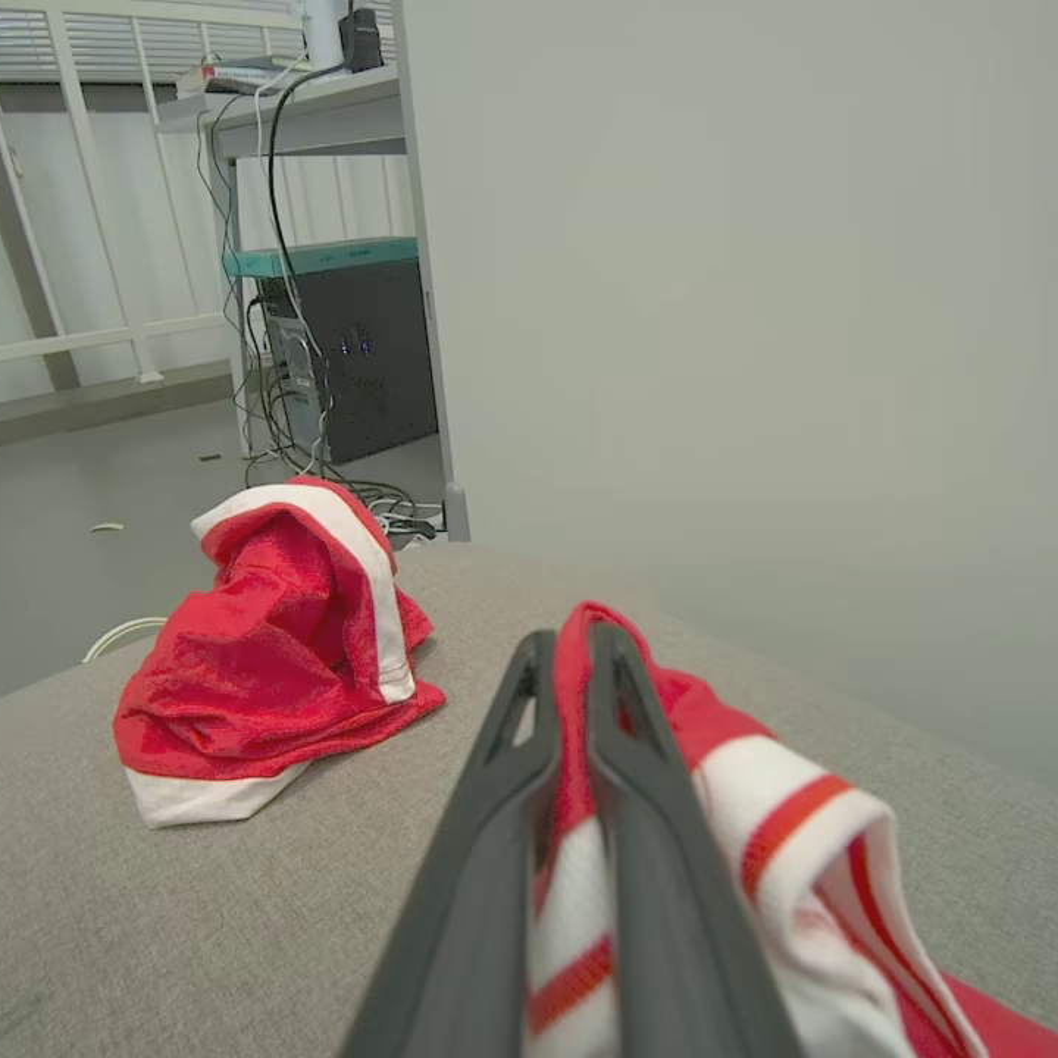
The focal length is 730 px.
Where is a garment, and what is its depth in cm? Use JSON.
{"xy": [275, 685], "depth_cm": 34.5}
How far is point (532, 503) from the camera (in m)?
0.97
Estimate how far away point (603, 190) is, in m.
0.71
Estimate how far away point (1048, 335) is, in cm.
48.8
